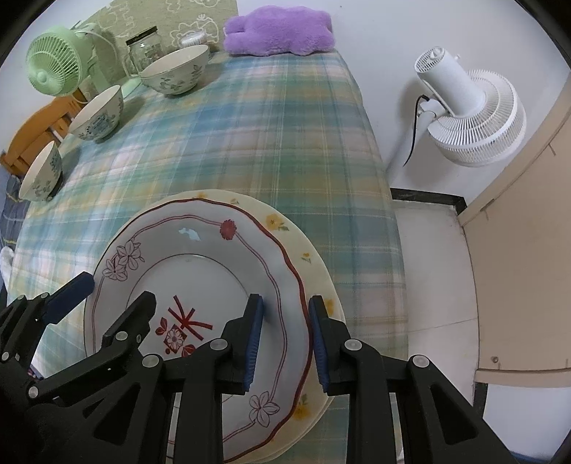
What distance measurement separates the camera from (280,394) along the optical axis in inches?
3.61

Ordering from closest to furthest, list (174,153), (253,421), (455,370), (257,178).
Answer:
(253,421) → (257,178) → (174,153) → (455,370)

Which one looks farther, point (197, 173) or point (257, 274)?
point (197, 173)

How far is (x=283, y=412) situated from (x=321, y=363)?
4.6 centimetres

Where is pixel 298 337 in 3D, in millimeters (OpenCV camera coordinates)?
(6, 50, 99)

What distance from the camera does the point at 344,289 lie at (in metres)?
0.17

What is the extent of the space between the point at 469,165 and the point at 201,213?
525 mm

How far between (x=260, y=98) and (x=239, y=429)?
0.36 m

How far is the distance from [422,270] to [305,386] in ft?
3.32

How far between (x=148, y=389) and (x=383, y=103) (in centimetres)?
74.0

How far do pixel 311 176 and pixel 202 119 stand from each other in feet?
0.60

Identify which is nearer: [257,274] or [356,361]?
[356,361]

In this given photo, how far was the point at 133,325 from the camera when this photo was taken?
0.311 feet

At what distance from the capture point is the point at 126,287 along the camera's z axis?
0.13 meters

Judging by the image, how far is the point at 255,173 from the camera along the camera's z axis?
0.722 feet

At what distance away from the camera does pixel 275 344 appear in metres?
0.11

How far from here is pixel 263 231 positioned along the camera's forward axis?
125mm

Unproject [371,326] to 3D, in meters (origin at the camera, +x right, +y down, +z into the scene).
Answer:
(0.068, 0.073, 0.155)

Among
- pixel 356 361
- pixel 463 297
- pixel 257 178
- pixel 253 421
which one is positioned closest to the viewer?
pixel 356 361

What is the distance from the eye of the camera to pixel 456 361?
0.69m

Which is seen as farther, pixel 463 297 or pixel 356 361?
pixel 463 297

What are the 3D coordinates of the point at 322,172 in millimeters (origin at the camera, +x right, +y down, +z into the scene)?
(36, -59, 217)

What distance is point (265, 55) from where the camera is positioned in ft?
1.17
